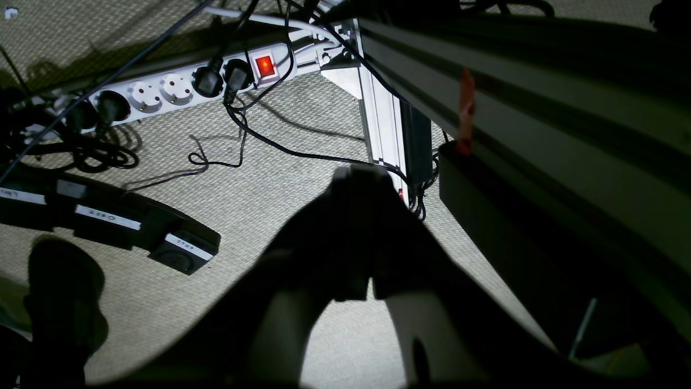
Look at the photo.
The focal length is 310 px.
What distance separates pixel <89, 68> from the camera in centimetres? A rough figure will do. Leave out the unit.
46
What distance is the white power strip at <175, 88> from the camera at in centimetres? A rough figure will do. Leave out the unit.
43
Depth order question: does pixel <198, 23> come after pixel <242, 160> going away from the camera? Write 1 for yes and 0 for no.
0
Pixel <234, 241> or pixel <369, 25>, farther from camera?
pixel <234, 241>
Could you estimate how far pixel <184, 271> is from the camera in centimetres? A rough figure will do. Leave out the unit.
67
